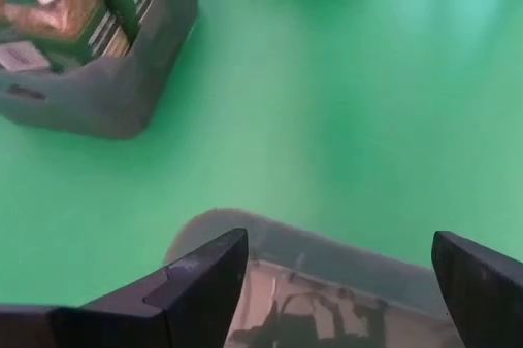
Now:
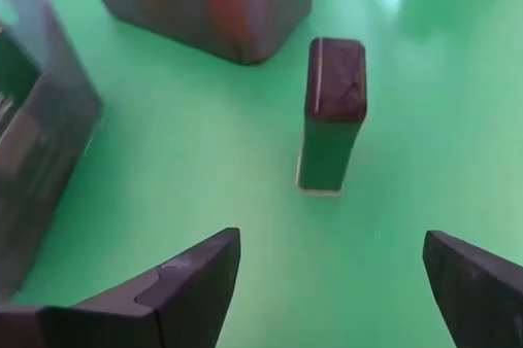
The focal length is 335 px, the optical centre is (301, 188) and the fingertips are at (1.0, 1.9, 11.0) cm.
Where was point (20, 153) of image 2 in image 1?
[154, 26]
